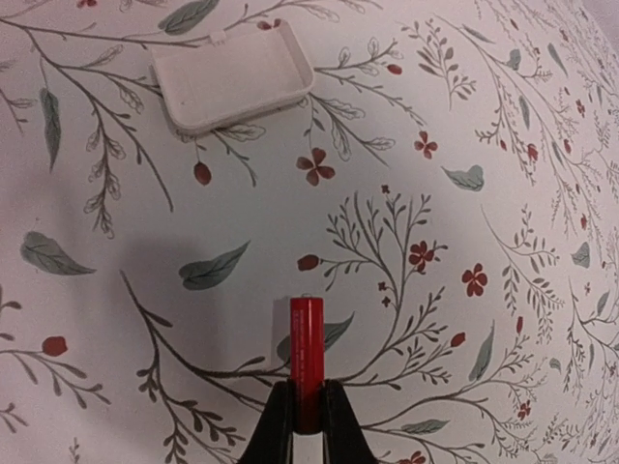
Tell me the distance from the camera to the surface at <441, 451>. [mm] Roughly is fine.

That's 133 mm.

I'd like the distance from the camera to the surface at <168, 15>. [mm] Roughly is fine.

About 110 mm from the camera.

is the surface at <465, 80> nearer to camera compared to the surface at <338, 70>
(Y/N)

N

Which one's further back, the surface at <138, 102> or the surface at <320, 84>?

The surface at <320, 84> is the farther one.

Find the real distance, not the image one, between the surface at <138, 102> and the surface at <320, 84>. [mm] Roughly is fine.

72 mm

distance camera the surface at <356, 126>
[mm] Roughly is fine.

The camera is 130 mm from the surface at <356, 126>.

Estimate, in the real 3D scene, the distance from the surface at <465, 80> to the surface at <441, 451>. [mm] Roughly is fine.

~196 mm

